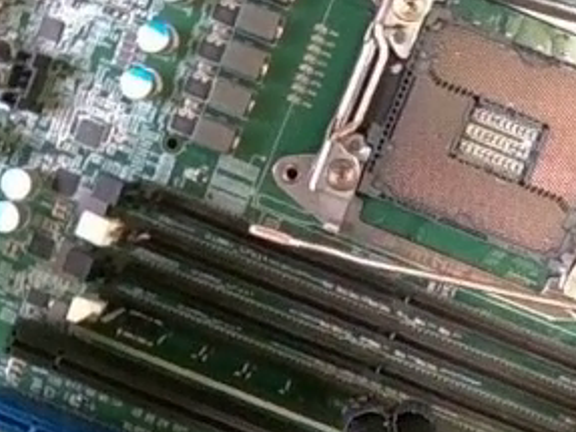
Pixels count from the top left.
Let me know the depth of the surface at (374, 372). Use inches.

8.2 in

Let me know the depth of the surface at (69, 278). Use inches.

8.5 in

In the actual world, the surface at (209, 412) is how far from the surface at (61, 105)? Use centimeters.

9.0 cm

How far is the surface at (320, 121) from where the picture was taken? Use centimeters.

20.7 cm

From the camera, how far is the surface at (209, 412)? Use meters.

0.207 m

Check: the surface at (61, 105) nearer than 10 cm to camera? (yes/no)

no

